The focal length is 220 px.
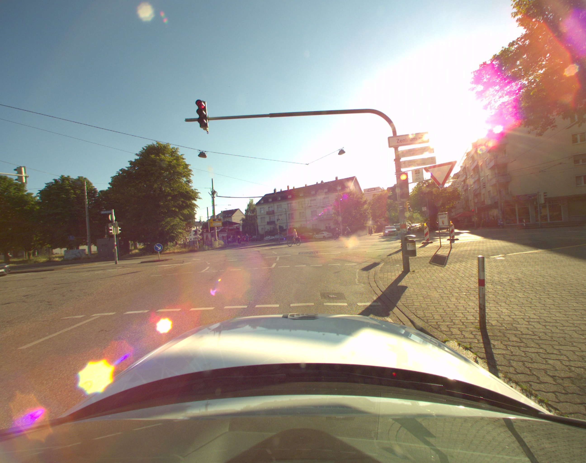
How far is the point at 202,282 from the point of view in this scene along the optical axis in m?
7.33

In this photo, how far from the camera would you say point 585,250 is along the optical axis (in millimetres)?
7262

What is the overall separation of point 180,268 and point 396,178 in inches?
420

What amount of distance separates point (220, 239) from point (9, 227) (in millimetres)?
31641

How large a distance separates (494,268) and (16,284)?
20027 mm

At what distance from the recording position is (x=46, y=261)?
92.5 feet

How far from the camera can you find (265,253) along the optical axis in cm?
1545

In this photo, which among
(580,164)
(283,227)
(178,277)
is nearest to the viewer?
(178,277)

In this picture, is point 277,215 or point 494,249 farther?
point 277,215

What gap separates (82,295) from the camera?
698cm

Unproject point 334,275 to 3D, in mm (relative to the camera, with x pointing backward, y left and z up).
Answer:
(-7191, -1238, -1478)

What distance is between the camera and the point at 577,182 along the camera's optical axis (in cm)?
2875

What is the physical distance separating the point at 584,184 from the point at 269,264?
43.0 metres

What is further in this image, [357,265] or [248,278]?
[357,265]

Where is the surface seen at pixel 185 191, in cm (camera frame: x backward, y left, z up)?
(-3128, 1591, 545)

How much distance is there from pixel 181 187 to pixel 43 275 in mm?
17618

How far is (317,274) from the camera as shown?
732 centimetres

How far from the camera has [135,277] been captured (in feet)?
31.3

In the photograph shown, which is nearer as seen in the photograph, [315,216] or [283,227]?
[283,227]

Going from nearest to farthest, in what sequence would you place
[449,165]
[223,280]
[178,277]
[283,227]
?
[449,165] → [223,280] → [178,277] → [283,227]

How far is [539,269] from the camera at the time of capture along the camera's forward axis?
5601mm

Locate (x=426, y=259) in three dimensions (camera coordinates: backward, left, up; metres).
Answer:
(-8.48, -5.00, -1.12)

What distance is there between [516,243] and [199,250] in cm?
3194
